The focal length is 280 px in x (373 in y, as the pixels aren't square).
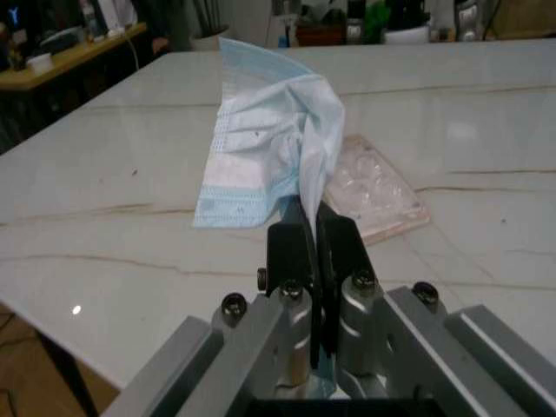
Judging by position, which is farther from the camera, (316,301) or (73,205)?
(73,205)

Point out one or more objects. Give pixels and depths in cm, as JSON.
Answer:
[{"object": "pinched blue face mask", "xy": [270, 156], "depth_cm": 15.3}]

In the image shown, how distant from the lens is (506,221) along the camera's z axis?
0.32m

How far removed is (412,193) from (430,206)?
0.02 m

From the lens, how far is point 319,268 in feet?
0.35

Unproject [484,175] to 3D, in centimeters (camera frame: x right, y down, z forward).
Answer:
(27.7, -3.3, 36.7)

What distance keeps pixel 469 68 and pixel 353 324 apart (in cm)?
65.9

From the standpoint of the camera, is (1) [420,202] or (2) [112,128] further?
(2) [112,128]

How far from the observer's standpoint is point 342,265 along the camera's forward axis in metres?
0.10

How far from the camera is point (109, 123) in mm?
718

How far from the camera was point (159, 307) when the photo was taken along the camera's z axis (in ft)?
1.05

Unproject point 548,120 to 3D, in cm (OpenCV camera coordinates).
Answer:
(41.4, -10.0, 42.1)

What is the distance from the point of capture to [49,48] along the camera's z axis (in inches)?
64.36

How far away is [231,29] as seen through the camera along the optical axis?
8.900 ft

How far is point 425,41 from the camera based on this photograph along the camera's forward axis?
2.542ft

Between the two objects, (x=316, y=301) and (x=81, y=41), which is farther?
(x=81, y=41)

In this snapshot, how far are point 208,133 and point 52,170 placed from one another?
0.35 metres

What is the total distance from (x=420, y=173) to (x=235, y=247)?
0.27m
